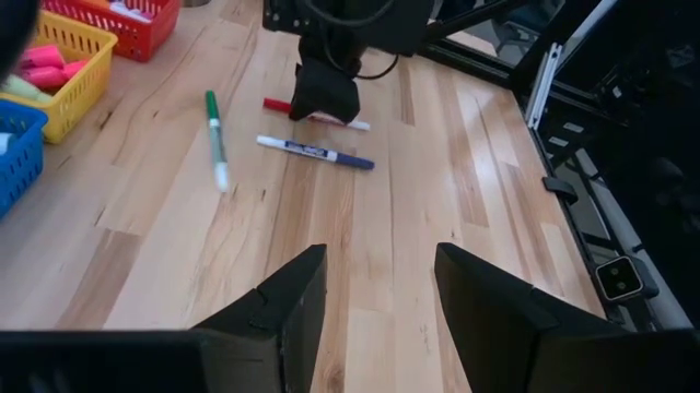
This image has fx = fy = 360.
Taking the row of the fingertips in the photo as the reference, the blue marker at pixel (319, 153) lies above it.
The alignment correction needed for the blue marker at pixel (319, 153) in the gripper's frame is 0.048 meters to the left and 0.032 meters down.
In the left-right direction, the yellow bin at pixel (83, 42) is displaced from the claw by 0.263 meters to the left.
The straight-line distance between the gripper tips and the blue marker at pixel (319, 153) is 0.303 meters.
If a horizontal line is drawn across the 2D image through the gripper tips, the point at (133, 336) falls below it.
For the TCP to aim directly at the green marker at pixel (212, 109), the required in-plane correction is 0.163 meters to the left and 0.017 meters up.
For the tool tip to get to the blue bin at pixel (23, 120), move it 0.252 meters to the left, 0.022 meters up and 0.164 meters forward.
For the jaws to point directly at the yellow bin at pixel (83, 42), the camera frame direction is up.
